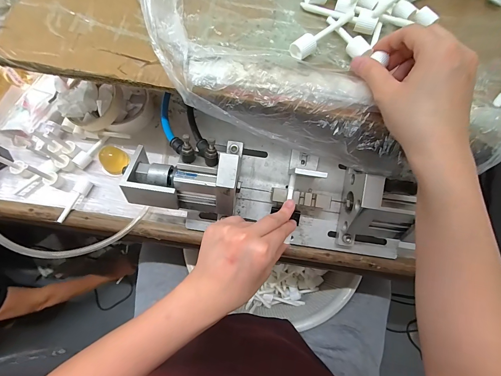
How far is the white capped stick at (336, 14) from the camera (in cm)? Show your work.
Endpoints: (304, 0), (374, 28)
Actual span ≈ 8.1 cm
Apparent span = √((374 − 304)² + (28 − 0)²) = 75 px
Focal length ≈ 270 px
Distance = focal length × actual span ÷ apparent span = 270 × 8.1 ÷ 75 = 29.2 cm
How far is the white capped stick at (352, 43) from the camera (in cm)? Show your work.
Endpoints: (330, 16), (358, 55)
Actual span ≈ 4.9 cm
Apparent span = √((358 − 330)² + (55 − 16)²) = 48 px
Distance = focal length × actual span ÷ apparent span = 270 × 4.9 ÷ 48 = 27.6 cm
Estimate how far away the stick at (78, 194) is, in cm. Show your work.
Endpoints: (88, 179), (58, 223)
Actual span ≈ 7.2 cm
Apparent span = √((88 − 58)² + (223 − 179)²) = 53 px
Distance = focal length × actual span ÷ apparent span = 270 × 7.2 ÷ 53 = 36.7 cm
